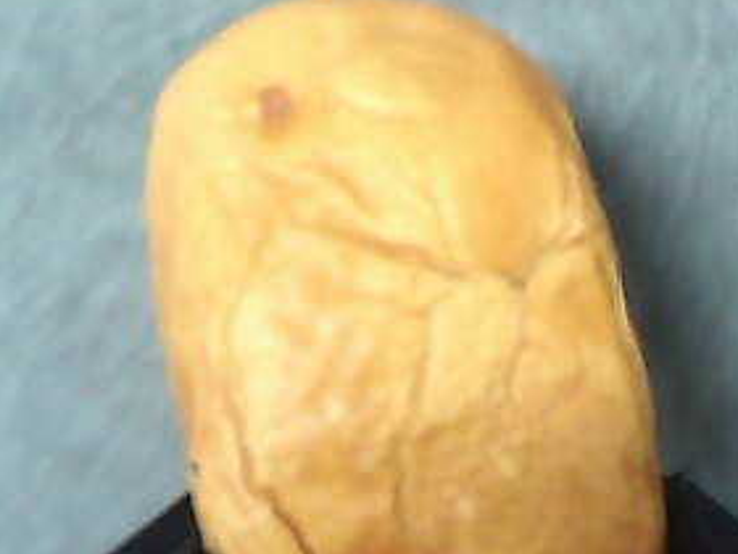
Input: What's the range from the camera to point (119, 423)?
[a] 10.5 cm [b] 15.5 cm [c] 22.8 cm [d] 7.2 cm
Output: b
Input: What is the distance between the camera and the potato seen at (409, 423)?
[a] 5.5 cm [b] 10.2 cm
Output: b
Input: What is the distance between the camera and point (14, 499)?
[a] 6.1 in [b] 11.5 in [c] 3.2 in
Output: a
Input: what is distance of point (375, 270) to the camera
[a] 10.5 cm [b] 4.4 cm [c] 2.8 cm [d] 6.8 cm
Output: a
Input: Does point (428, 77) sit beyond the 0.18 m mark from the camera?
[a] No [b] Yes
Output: a
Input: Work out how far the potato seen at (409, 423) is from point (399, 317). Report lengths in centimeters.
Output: 0.9 cm
